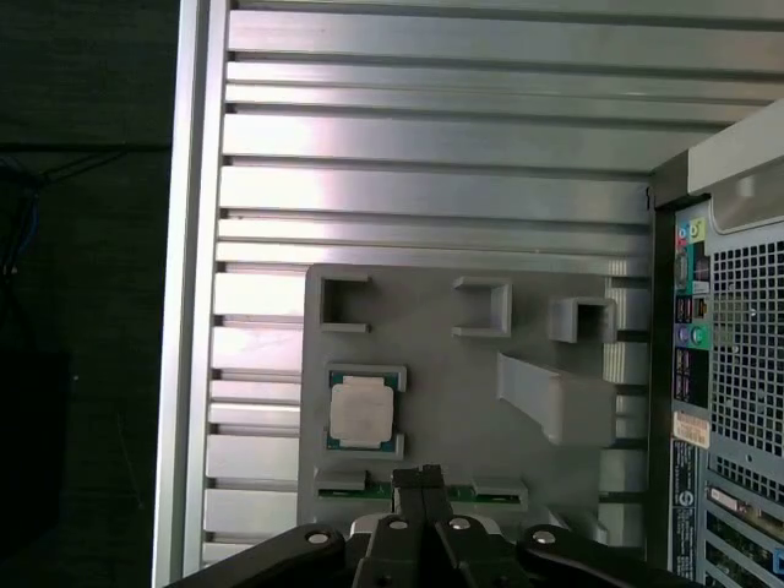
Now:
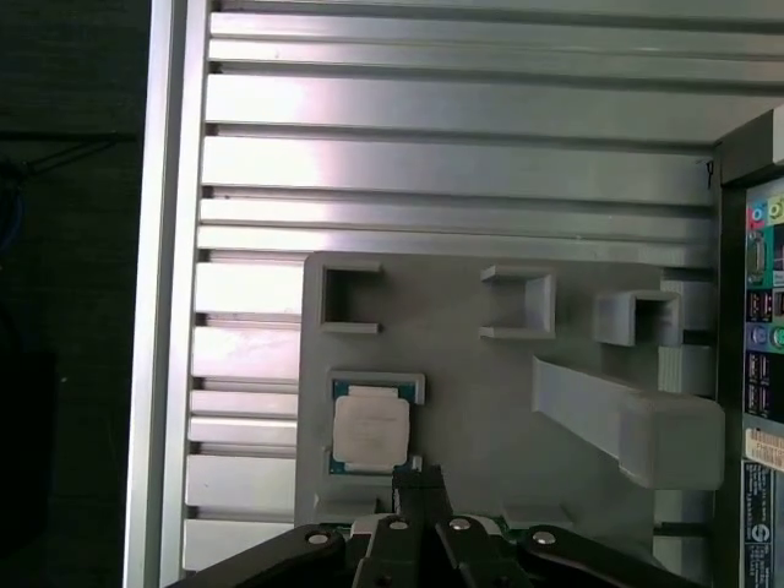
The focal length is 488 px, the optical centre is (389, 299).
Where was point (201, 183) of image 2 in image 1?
[219, 206]
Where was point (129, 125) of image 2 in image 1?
[138, 136]
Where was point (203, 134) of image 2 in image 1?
[221, 164]
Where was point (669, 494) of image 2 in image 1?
[612, 468]
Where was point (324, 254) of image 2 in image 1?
[322, 266]
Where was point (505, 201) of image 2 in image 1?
[475, 221]
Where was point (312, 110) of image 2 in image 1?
[314, 144]
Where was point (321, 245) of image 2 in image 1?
[320, 258]
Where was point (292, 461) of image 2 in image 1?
[295, 439]
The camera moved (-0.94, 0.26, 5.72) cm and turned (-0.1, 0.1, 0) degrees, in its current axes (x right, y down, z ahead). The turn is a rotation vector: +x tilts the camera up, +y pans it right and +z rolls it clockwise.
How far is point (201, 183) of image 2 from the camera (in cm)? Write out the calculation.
Match in image 1: (219, 206)
Lens distortion: small
Without the rotation = (219, 206) rotated by (0.1, -0.1, 0) degrees = (218, 205)
Shift in y = 205 - 183 = 22 px
Pixels from centre = 205 - 299 = -94 px
Depth = (focal length * move down - pixels from centre * move ahead) / shift = (488 * 0.26 - (-94) * 5.72) / 22 = (126.88 - (-537.68)) / 22 = 664.56 / 22 = 30.2 cm
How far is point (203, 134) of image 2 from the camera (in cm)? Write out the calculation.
Match in image 1: (221, 164)
Lens distortion: small
Without the rotation = (221, 164) rotated by (0.1, -0.1, 0) degrees = (220, 163)
Shift in y = 163 - 134 = 29 px
Pixels from centre = 163 - 299 = -136 px
Depth = (focal length * move down - pixels from centre * move ahead) / shift = (488 * 0.26 - (-136) * 5.72) / 29 = (126.88 - (-777.92)) / 29 = 904.8 / 29 = 31.2 cm
